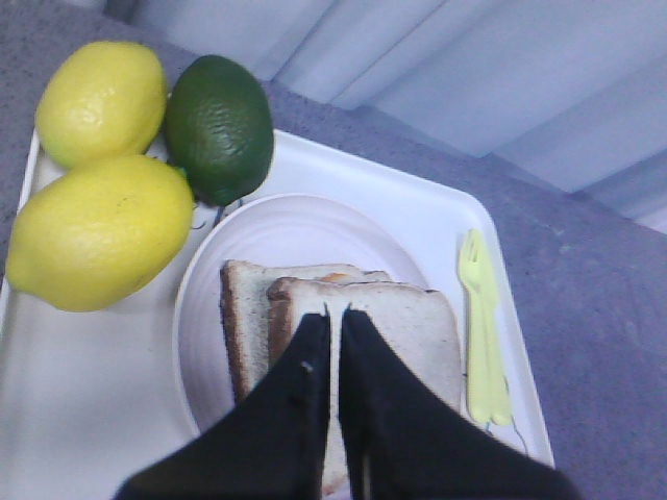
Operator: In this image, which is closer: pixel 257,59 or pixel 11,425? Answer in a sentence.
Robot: Pixel 11,425 is in front.
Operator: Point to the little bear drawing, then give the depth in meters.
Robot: I don't see a little bear drawing.
